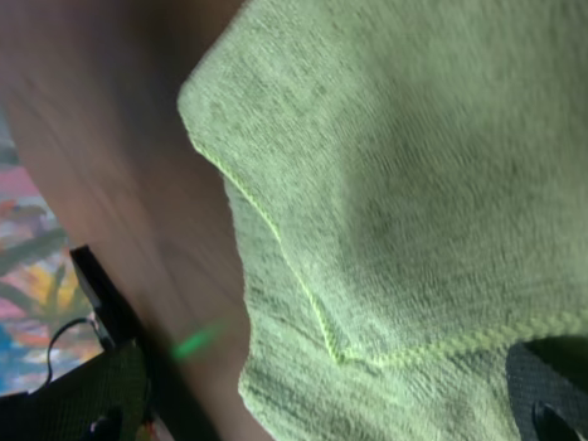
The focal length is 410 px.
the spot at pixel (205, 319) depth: 262 mm.
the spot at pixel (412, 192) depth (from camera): 99 mm.
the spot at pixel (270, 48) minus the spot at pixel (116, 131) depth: -148 mm.
